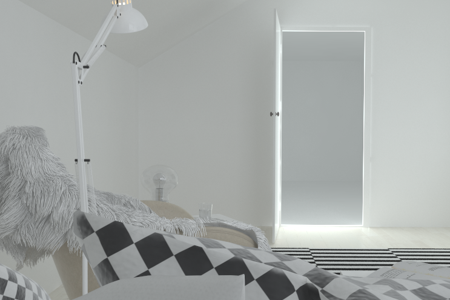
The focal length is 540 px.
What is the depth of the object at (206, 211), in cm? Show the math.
Opposite edges: (205, 203), (205, 221)
Real span: about 8.3 cm
Span in pixels = 221 - 203 = 18 px
Depth = focal length * real span / span in pixels = 540 * 8.3 / 18 = 249.0 cm
